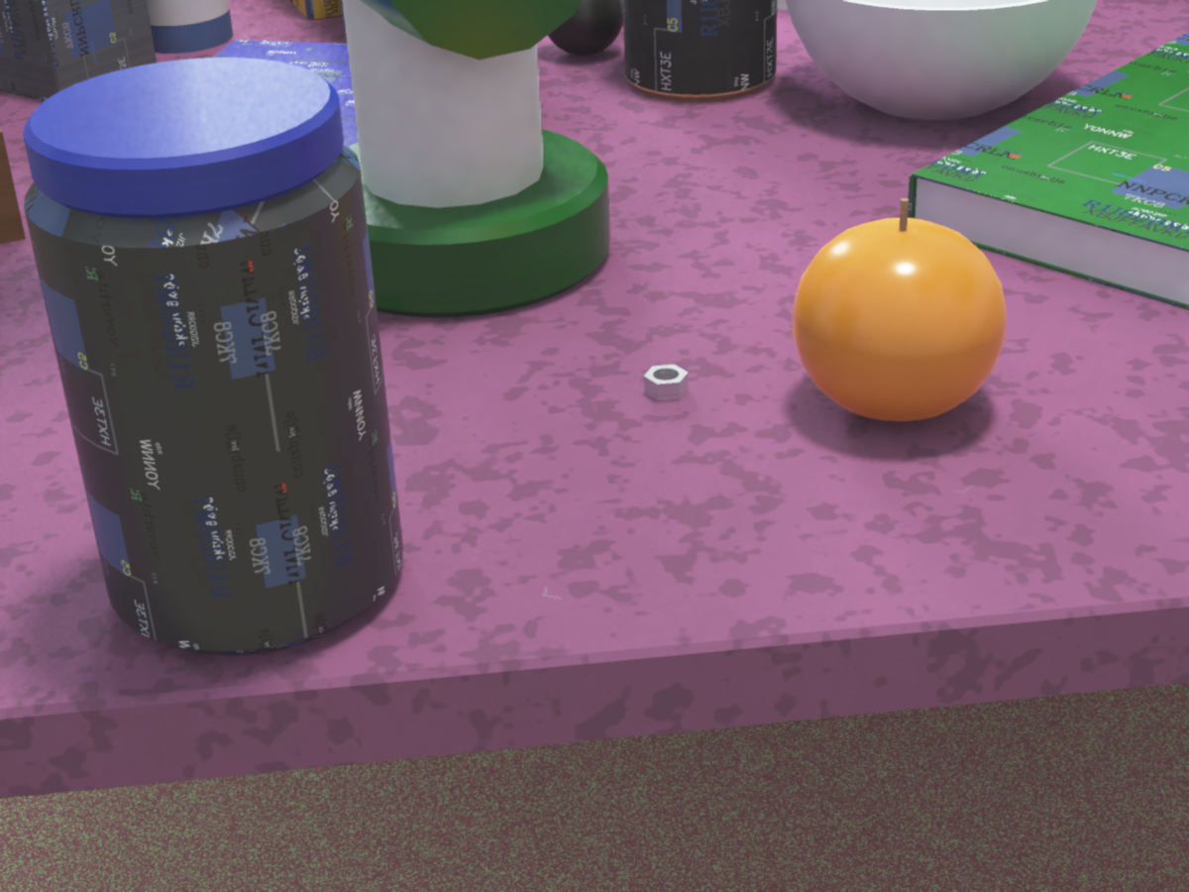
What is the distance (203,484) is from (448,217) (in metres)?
0.226

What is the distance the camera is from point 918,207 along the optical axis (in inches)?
27.68

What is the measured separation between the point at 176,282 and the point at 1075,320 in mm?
344

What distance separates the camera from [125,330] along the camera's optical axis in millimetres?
426

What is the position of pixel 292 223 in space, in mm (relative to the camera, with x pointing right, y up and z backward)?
(-72, 53, -423)

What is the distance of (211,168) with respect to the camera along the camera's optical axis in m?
0.409

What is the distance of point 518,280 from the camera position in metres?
0.649

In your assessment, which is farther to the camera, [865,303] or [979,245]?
[979,245]

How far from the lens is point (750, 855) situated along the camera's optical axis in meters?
1.516

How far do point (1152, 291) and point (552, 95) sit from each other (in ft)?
1.088

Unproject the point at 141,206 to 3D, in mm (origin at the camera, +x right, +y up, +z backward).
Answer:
(-105, 55, -411)

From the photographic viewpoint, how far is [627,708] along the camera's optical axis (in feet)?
1.582

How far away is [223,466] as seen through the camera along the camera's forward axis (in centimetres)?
44.3

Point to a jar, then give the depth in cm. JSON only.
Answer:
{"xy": [218, 348], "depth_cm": 42.7}

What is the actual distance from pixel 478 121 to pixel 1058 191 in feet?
0.728

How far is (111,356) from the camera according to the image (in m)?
0.431

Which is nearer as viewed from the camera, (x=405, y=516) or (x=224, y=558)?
(x=224, y=558)

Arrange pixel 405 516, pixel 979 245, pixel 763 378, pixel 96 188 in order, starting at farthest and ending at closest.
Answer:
pixel 979 245, pixel 763 378, pixel 405 516, pixel 96 188
